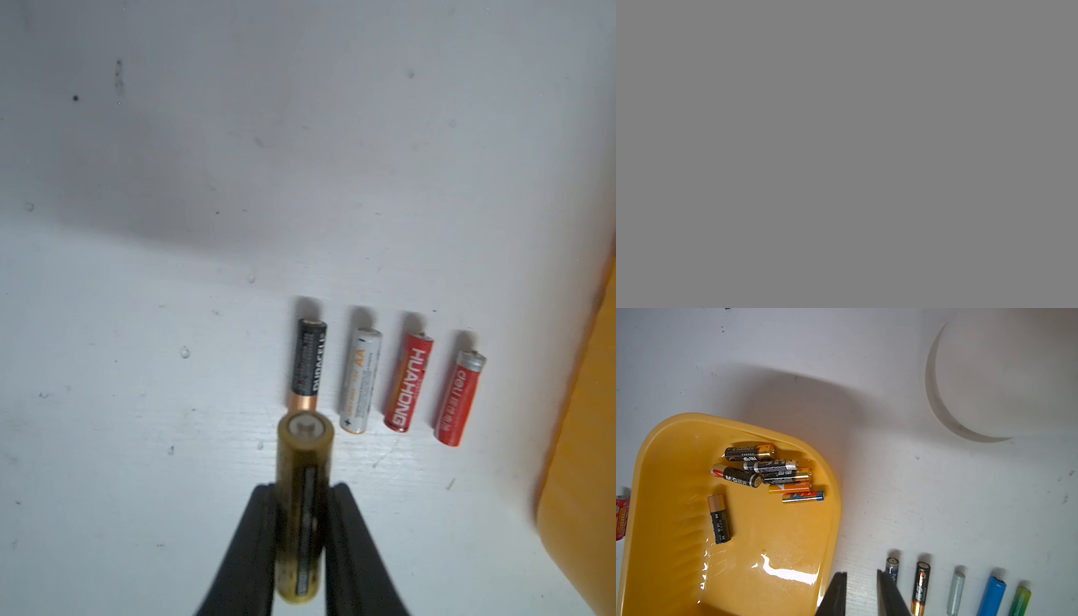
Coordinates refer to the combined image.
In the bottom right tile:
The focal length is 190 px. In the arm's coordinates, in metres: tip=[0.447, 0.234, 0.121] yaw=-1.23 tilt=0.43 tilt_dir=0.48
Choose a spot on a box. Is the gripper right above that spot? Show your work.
Box: pixel (677, 570)
Where the gripper would land: (866, 521)
Offset right in the picture ≈ -0.190 m
Offset up in the picture ≈ -0.044 m
Picture right, in the arm's axes = (cos(yaw), sin(yaw)) = (cos(-1.23), sin(-1.23)) = (0.334, -0.942)
Picture up, in the arm's axes = (-sin(yaw), cos(yaw)) = (0.942, 0.334)
Move = offset right × picture right + offset up × picture up = -0.190 × (0.334, -0.942) + (-0.044) × (0.942, 0.334) = (-0.105, 0.164) m
Target = tip + move = (0.447, 0.234) + (-0.105, 0.164) = (0.342, 0.398) m
Distance to move = √((-0.105)² + 0.164²) = 0.195 m
Lined up (within 0.02 m)? 0.195 ≥ 0.02, so no
